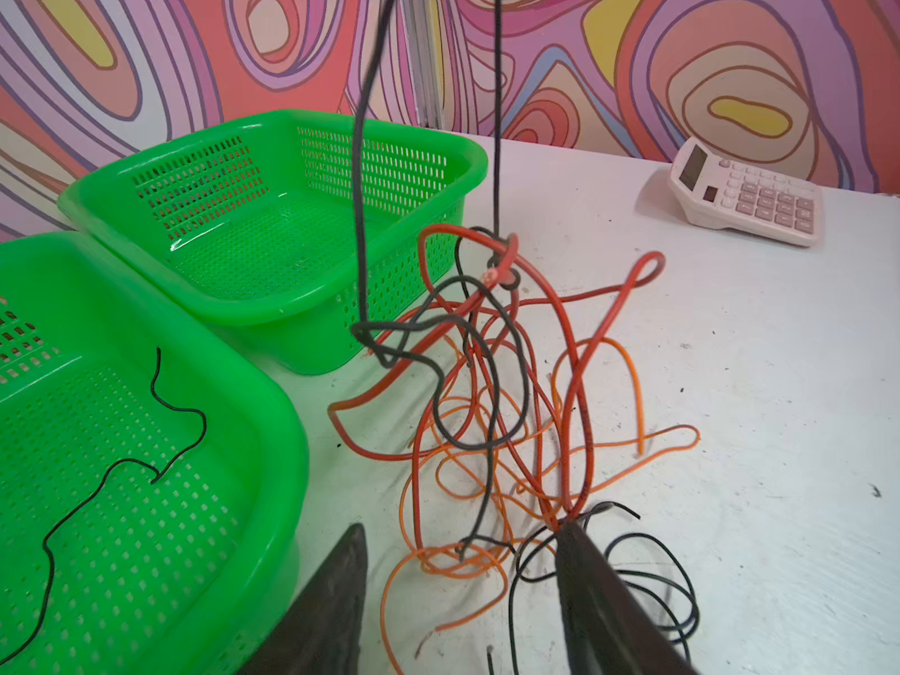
Prompt: From the camera's view, to which side is the gripper displaced from the calculator, left or right?
Response: left

Prompt: Nudging the calculator so it sits nearer the image's vertical centre line means moving it which way, right or left?
Response: left

